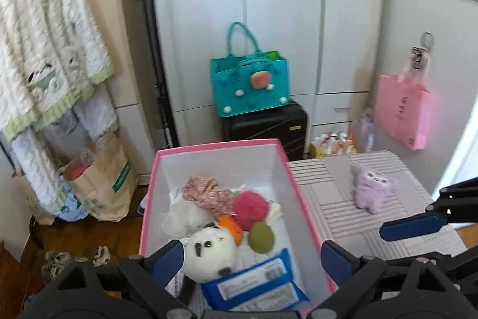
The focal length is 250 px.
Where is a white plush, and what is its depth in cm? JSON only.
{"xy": [212, 250], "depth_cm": 29.3}
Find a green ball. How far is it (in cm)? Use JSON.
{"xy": [262, 238], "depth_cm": 36.0}
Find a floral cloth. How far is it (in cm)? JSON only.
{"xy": [204, 192], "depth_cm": 38.5}
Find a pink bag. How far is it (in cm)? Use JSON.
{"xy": [402, 111], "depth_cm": 89.2}
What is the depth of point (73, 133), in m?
1.053
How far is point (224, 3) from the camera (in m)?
0.764
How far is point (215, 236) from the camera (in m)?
0.305
